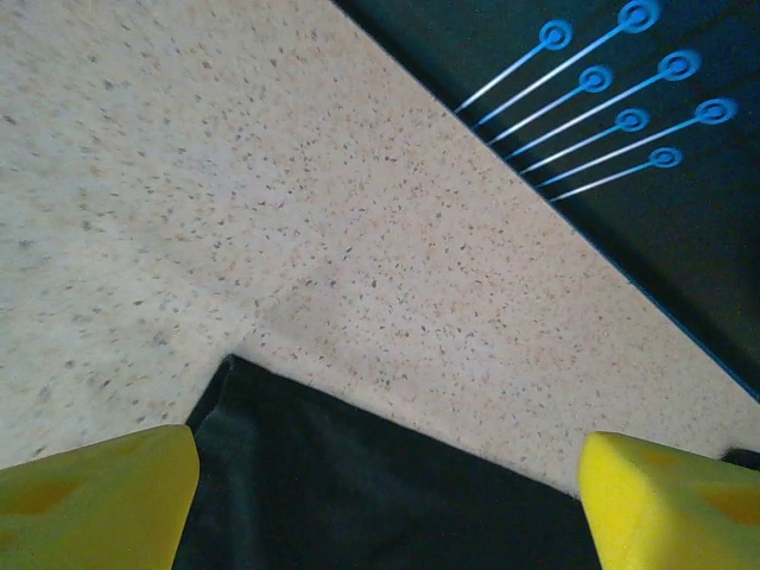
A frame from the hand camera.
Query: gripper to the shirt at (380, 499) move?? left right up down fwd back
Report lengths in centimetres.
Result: Left by 0 cm, down by 17 cm, forward by 12 cm
